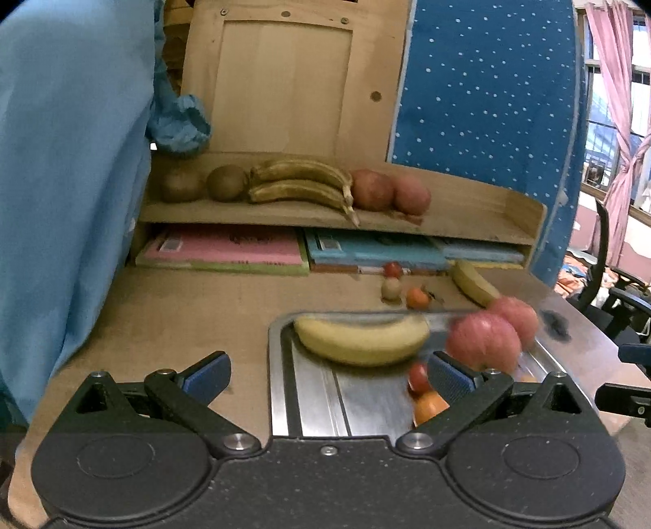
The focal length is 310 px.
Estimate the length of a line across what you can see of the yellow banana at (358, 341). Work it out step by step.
Physical size ≈ 11.1 cm
Edge pixels: (300, 342), (425, 341)
Size in pixels = √((425 - 300)² + (342 - 341)²) = 125 px
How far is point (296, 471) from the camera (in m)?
0.049
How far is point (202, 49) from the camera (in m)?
0.339
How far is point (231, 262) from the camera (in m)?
0.365
